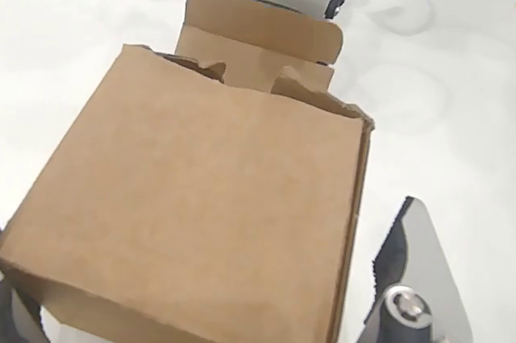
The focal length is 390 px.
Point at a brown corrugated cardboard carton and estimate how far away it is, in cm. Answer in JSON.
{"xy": [188, 224], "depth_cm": 9.5}
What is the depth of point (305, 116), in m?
0.119
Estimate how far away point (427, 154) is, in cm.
21.9
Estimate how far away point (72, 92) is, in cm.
22.0
